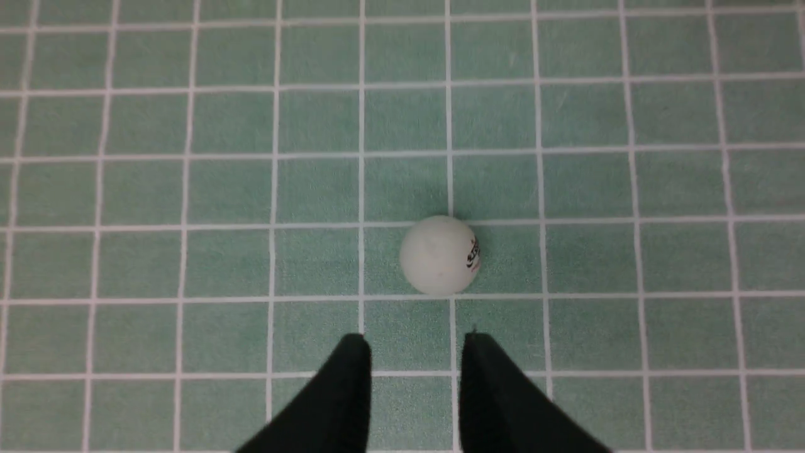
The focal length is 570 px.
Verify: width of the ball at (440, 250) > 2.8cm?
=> yes
